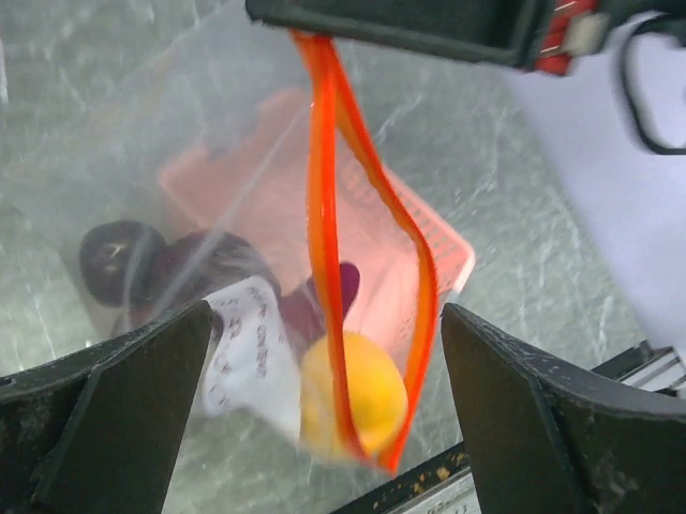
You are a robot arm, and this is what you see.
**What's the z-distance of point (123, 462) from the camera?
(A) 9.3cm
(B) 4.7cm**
A

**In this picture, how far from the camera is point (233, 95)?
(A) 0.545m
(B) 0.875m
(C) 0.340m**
A

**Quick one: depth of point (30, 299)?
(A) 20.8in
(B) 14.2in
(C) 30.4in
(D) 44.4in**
B

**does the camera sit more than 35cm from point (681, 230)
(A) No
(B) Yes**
B

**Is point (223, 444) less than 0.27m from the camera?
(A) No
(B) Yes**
A

